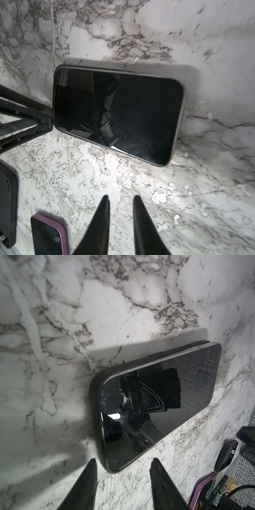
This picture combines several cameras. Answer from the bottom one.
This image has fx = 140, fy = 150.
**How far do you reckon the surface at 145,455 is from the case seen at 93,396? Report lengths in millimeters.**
96mm

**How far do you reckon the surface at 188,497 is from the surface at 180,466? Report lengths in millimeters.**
118mm

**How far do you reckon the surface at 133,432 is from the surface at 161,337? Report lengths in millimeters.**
73mm

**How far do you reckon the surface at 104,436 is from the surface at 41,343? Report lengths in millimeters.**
59mm

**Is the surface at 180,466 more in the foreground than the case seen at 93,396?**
Nope

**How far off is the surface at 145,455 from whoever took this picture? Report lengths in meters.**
0.145m

